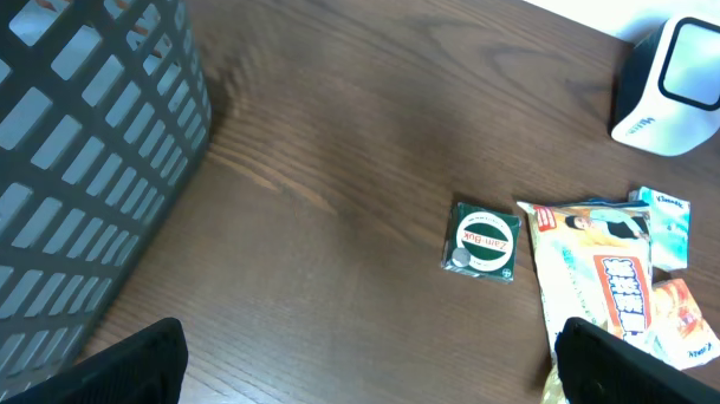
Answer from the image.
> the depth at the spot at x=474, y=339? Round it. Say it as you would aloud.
Thirty-five centimetres
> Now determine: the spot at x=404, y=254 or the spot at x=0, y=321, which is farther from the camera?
The spot at x=404, y=254
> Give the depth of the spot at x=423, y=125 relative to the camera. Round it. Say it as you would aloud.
Forty-two centimetres
